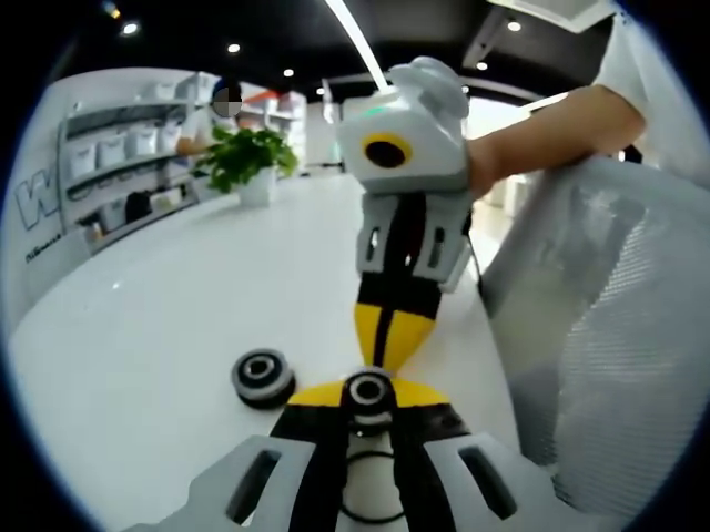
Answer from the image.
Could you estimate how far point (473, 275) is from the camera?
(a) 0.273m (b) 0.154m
a
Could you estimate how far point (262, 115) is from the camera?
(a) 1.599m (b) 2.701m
b
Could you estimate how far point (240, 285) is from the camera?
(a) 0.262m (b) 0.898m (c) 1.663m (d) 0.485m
a
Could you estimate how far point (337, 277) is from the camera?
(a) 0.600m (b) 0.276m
b
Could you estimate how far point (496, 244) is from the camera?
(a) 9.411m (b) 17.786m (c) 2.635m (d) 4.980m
c
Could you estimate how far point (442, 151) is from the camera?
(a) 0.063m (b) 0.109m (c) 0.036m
b
